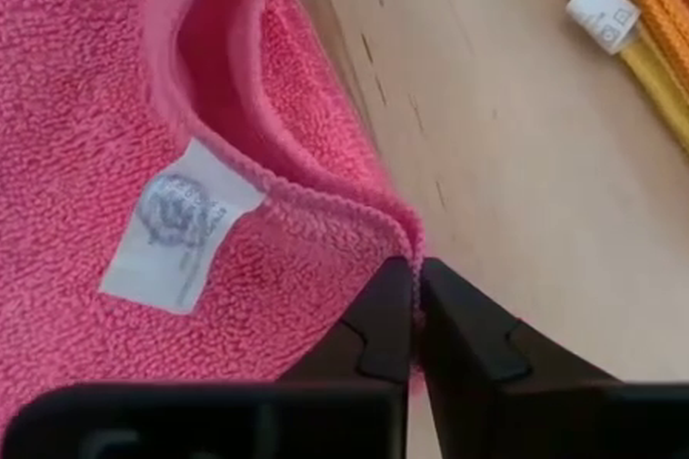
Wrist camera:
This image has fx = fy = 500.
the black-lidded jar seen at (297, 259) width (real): not in view
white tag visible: YES
